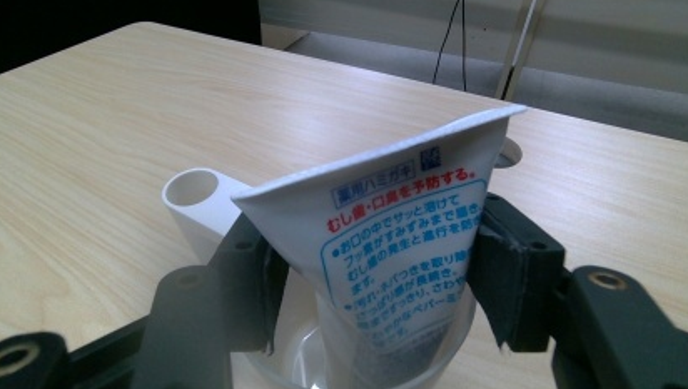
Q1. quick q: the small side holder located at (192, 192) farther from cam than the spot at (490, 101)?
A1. No

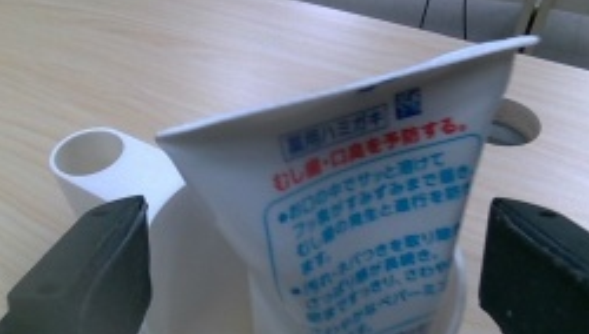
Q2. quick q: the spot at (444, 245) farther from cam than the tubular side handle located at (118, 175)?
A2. No

